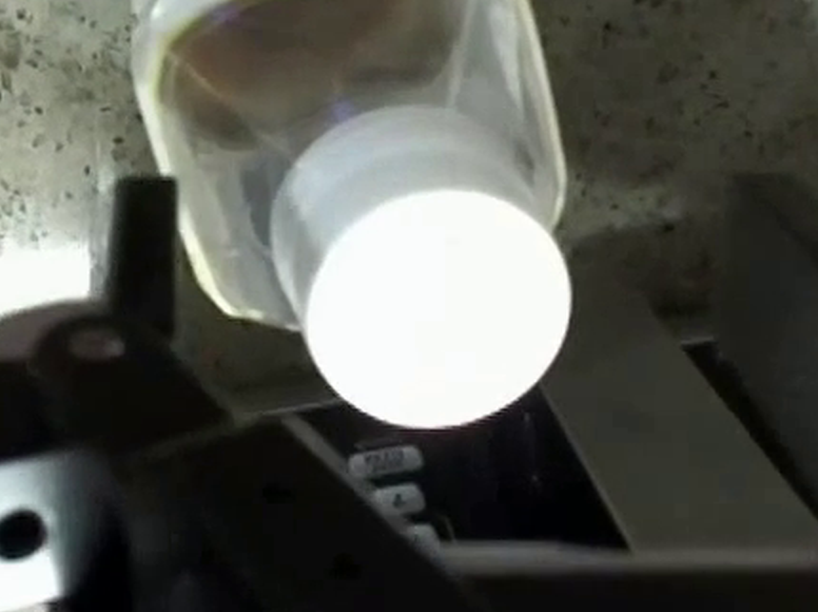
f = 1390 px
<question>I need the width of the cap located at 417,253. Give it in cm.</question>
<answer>3.0 cm</answer>
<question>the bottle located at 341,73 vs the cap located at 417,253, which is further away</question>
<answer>the bottle</answer>
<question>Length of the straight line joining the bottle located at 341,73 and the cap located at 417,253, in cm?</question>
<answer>3.6 cm</answer>
